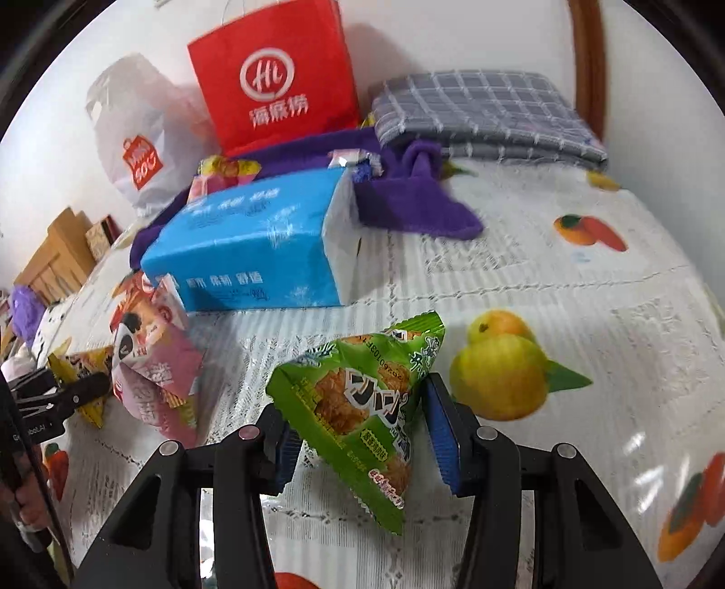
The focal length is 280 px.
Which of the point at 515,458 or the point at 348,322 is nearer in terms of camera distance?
the point at 515,458

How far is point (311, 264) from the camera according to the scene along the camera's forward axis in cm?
14.2

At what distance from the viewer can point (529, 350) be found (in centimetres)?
12.5

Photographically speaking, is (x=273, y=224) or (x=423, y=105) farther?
(x=423, y=105)

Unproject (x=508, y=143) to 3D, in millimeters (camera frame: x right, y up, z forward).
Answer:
(167, 197, 259)

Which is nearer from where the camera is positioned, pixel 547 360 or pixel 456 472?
pixel 456 472

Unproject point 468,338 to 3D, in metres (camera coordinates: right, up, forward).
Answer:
(0.052, -0.015, 0.137)

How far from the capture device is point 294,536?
0.084 m

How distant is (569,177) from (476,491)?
14.10 inches

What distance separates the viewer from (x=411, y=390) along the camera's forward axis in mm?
97

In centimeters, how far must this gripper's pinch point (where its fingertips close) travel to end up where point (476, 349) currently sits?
5.5

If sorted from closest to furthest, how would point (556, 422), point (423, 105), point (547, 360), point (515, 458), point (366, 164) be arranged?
1. point (515, 458)
2. point (556, 422)
3. point (547, 360)
4. point (366, 164)
5. point (423, 105)

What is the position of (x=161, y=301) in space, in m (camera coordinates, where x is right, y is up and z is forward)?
(-0.128, 0.004, 0.138)

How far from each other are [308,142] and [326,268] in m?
0.301

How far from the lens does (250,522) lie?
0.139ft

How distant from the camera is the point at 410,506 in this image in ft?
0.292

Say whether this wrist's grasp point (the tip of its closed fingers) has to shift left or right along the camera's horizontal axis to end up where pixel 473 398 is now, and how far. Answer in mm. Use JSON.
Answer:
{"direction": "right", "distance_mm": 46}

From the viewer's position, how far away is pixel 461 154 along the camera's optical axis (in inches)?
11.09

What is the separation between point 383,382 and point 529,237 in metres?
0.170

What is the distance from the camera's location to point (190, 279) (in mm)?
161

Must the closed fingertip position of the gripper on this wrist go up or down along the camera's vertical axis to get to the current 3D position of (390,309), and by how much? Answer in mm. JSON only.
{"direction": "up", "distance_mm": 36}

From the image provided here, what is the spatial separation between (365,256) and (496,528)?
0.177 meters

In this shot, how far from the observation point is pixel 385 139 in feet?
0.896

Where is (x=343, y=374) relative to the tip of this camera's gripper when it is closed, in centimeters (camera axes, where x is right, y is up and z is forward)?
(-0.9, 1.6, -4.7)

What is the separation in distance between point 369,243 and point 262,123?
0.308m

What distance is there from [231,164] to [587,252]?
1.327 feet

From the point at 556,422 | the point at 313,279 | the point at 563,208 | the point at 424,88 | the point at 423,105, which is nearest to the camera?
the point at 556,422
